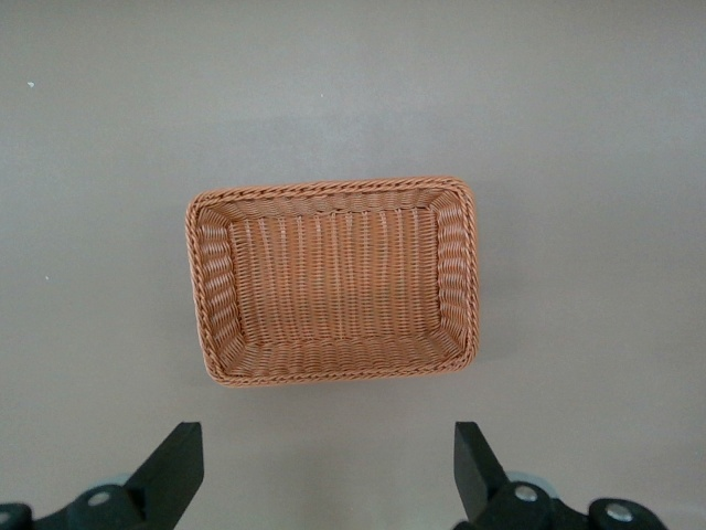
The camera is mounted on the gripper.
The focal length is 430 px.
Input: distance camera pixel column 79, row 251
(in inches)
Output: 22.1 in.
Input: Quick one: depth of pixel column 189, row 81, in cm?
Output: 53.2 cm.
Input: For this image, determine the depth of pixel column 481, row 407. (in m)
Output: 0.605 m.
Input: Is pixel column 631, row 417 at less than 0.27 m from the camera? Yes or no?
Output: No.
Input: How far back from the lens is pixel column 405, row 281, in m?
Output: 0.577 m.
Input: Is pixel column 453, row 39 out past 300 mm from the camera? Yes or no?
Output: Yes.
